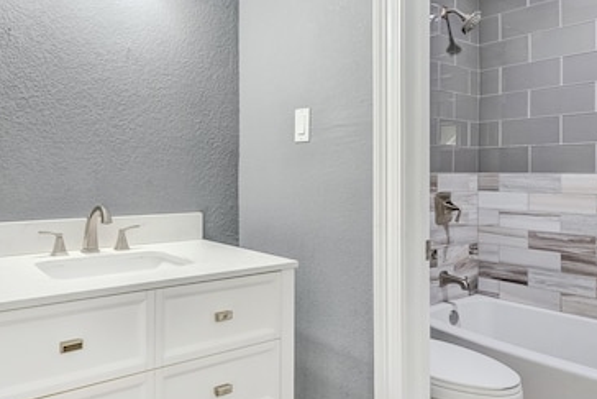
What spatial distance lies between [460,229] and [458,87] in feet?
2.60

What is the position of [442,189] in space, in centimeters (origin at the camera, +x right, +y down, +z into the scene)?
(75, -6, 276)

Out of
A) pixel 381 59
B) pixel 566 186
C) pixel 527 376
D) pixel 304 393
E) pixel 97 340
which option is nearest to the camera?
pixel 97 340

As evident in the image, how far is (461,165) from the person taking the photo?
114 inches

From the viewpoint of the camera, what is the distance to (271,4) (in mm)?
1743

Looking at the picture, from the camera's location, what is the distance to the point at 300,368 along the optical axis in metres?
1.71

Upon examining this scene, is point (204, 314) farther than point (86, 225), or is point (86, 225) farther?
point (86, 225)

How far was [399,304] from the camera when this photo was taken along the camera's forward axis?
140cm

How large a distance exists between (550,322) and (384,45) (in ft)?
6.52

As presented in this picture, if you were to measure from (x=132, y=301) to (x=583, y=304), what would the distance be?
2.35 m

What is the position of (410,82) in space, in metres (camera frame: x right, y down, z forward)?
(0.30, -0.32, 1.37)

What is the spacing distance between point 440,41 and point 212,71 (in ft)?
4.74

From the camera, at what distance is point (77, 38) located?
1.49 m

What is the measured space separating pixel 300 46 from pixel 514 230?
1.83 metres

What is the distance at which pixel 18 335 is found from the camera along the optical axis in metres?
0.98

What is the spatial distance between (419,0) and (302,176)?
2.10ft

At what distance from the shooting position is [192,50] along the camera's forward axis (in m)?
1.77

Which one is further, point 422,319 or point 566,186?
point 566,186

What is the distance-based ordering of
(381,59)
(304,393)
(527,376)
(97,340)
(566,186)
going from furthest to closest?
(566,186) → (527,376) → (304,393) → (381,59) → (97,340)

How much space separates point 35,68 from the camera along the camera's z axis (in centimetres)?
140

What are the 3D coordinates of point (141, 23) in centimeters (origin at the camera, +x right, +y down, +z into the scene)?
(-57, -63, 163)

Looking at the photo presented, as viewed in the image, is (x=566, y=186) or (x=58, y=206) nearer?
(x=58, y=206)

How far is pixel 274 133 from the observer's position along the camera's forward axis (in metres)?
1.76
